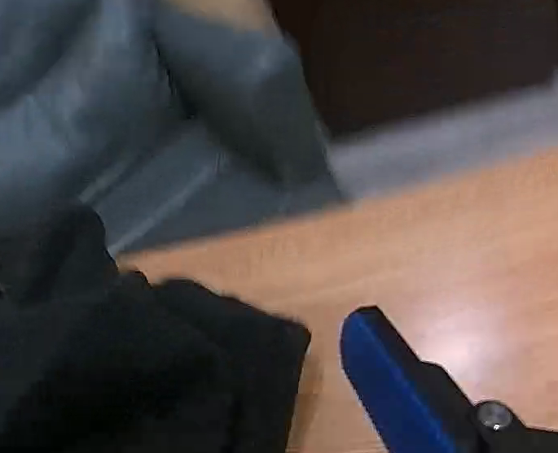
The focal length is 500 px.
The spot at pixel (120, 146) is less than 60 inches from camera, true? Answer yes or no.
Yes.
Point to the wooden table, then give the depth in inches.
(533, 248), 8.4 inches
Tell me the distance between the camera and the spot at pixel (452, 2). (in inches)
That's 36.9 inches.
